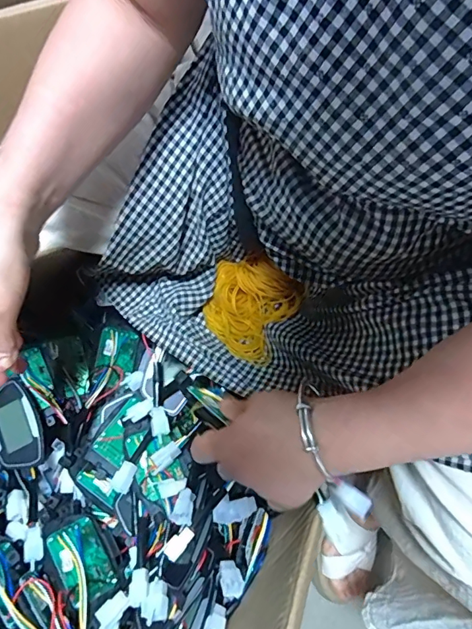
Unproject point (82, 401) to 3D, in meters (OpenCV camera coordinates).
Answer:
(-0.191, 0.109, 0.568)

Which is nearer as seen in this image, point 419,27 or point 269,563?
point 419,27

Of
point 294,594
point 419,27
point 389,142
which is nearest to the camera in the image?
point 419,27

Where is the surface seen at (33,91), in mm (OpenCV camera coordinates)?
(-150, -165, 338)

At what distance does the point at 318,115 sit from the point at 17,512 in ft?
1.745

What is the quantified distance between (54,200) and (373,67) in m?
0.249

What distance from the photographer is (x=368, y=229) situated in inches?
13.30

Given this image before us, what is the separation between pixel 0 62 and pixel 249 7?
1.287ft

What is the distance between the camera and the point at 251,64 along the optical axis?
0.907 feet

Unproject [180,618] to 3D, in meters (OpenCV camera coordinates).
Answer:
(-0.052, 0.288, 0.429)

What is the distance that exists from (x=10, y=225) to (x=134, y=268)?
0.191m

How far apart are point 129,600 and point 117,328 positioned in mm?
310

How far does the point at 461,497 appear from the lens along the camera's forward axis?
31.5 cm

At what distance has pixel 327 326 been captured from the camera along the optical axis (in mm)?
490

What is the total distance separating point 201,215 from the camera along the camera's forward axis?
1.590ft

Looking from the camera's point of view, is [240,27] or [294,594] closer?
[240,27]

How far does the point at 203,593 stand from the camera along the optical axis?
1.468 ft

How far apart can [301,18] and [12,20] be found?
394 millimetres

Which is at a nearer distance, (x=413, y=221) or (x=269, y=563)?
(x=413, y=221)

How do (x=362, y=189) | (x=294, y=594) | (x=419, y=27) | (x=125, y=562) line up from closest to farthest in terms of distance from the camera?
(x=419, y=27)
(x=362, y=189)
(x=294, y=594)
(x=125, y=562)

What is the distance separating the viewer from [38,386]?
0.559 m

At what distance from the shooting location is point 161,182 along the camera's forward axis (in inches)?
18.11

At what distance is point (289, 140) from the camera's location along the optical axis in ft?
0.964
